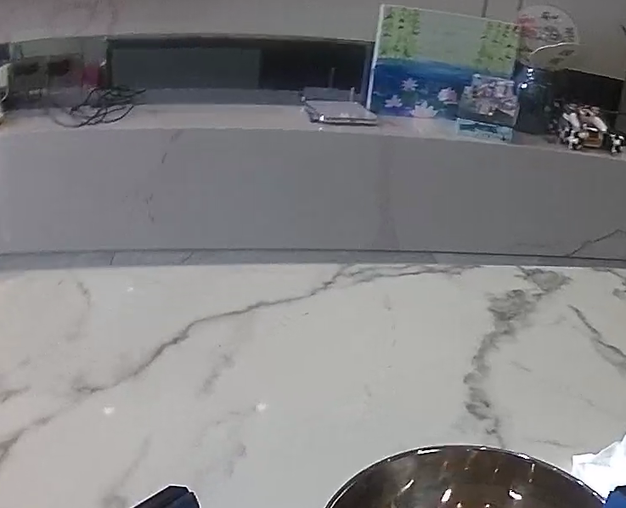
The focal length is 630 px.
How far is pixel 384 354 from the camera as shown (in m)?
0.450

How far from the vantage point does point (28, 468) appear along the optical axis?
1.056 feet

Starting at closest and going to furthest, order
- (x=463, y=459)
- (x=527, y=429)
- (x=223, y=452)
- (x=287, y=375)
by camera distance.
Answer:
1. (x=463, y=459)
2. (x=223, y=452)
3. (x=527, y=429)
4. (x=287, y=375)

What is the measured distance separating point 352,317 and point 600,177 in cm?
132.1

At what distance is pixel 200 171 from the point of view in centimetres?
145.1

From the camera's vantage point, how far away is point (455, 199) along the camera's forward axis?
1.553 m

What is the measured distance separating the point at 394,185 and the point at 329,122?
0.721ft

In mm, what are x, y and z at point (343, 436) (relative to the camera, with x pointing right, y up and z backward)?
(17, -108, -366)

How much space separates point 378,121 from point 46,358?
1.273 meters

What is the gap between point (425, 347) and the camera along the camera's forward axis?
0.463 m

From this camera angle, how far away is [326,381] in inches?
16.42

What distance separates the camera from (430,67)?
1.628 meters

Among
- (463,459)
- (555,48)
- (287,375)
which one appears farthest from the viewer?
(555,48)

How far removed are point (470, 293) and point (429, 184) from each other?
3.340 feet

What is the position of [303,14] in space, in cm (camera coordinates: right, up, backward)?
(-3.8, 62.1, -156.4)

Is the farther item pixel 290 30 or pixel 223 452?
pixel 290 30

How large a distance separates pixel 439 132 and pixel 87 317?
1219mm

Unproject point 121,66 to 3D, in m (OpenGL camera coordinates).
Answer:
(-0.515, 0.504, -1.592)

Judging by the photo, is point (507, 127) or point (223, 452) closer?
point (223, 452)

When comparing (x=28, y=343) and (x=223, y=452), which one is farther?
(x=28, y=343)

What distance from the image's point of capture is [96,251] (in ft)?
4.891

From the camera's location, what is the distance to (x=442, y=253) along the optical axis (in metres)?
1.612

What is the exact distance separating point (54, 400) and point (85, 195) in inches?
44.97
